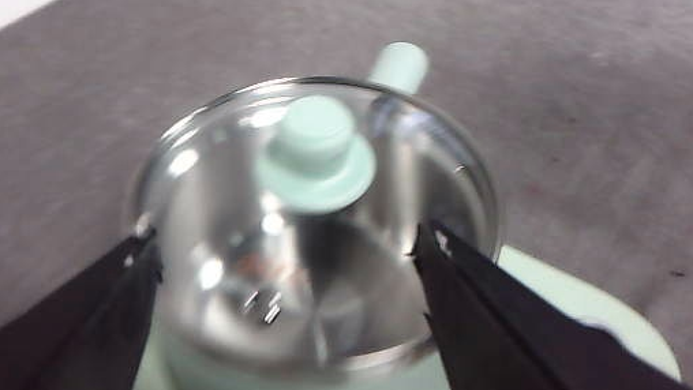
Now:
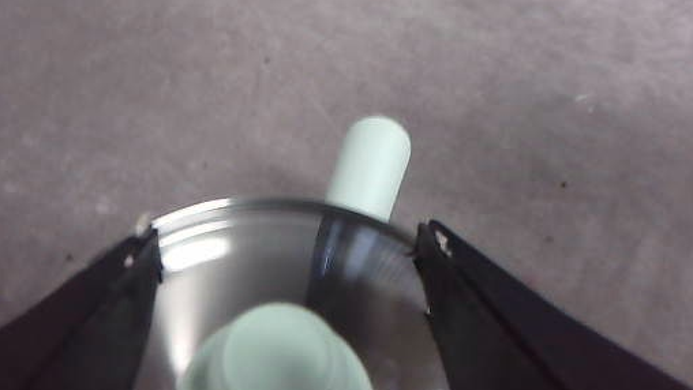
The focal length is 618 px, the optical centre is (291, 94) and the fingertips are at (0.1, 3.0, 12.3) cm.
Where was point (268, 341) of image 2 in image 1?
[315, 110]
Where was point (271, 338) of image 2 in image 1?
[317, 109]
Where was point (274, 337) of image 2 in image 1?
[319, 108]
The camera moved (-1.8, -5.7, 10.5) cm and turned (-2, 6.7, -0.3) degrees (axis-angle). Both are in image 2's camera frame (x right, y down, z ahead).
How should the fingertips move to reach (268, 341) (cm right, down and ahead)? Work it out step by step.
In image 1: (315, 110)
Lens distortion: small
Corrected for the turn = (315, 110) rotated by (2, -6.7, 0.3) degrees = (243, 88)
Disparity in y = 88 - 341 = -253 px
Pixels from centre = 88 - 94 = -6 px
Depth = (focal length * move down - pixels from centre * move ahead) / disparity = (618 * (-5.7) - (-6) * 10.5) / (-253) = (-3522.6 - (-63)) / (-253) = -3459.6 / (-253) = 13.7 cm
Right of the camera = (x - centre x) * depth / focal length = (268 - 291) * 13.7 / 618 = -0.5 cm
Down from the camera = (y - centre y) * depth / focal length = (341 - 94) * 13.7 / 618 = 5.5 cm
From the fingertips = (right, down, depth) - fingertips = (-0.5, 5.5, 13.7) - (0.1, 3.0, 12.3) = (-0.6, 2.5, 1.4) cm
Is that point where the fingertips would close? no
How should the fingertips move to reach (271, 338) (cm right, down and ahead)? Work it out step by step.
In image 1: (317, 109)
Lens distortion: small
Corrected for the turn = (317, 109) rotated by (2, -6.7, 0.3) degrees = (245, 87)
Disparity in y = 87 - 338 = -251 px
Pixels from centre = 87 - 94 = -7 px
Depth = (focal length * move down - pixels from centre * move ahead) / disparity = (618 * (-5.7) - (-7) * 10.5) / (-251) = (-3522.6 - (-73.5)) / (-251) = -3449.1 / (-251) = 13.7 cm
Right of the camera = (x - centre x) * depth / focal length = (271 - 291) * 13.7 / 618 = -0.4 cm
Down from the camera = (y - centre y) * depth / focal length = (338 - 94) * 13.7 / 618 = 5.4 cm
From the fingertips = (right, down, depth) - fingertips = (-0.4, 5.4, 13.7) - (0.1, 3.0, 12.3) = (-0.5, 2.4, 1.4) cm
Is that point where the fingertips would close? no
